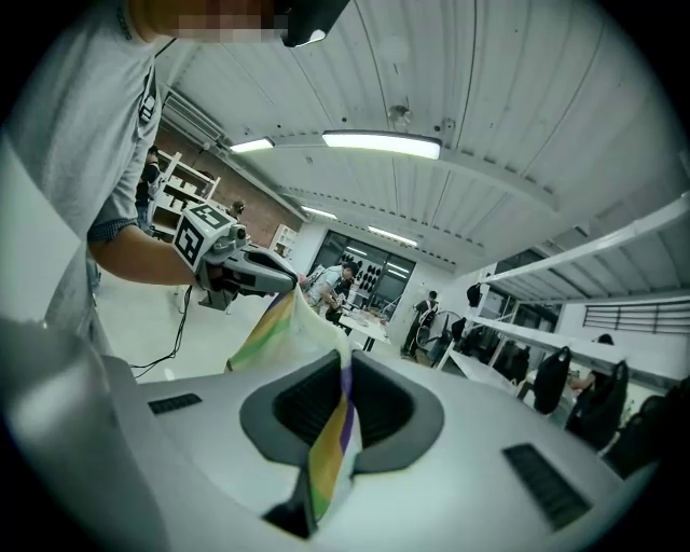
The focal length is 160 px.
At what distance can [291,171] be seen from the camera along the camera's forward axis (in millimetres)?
3152

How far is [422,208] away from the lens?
8.506ft

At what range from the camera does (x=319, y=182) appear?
3.248 metres

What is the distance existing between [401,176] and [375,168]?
395mm

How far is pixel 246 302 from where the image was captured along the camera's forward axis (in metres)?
2.831

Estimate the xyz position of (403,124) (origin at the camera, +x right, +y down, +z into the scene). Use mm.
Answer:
(569, -1473, 1247)

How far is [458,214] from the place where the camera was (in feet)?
7.139

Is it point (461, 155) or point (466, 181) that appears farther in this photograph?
point (466, 181)

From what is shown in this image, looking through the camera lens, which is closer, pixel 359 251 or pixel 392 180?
pixel 392 180

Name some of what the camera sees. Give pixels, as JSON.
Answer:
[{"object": "cloth", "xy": [327, 452]}]

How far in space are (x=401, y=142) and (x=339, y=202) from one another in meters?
2.792

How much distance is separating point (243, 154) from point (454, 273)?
20.897 ft

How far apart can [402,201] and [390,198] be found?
0.767 feet

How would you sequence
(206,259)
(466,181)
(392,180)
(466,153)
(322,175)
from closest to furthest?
1. (206,259)
2. (466,153)
3. (466,181)
4. (392,180)
5. (322,175)

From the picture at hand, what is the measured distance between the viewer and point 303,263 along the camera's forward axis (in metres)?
5.171

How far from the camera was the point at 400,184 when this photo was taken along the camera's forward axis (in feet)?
7.417

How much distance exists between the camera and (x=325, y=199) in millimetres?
3886

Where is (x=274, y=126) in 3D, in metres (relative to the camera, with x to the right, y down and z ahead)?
(-1.095, -2.195, 1.852)
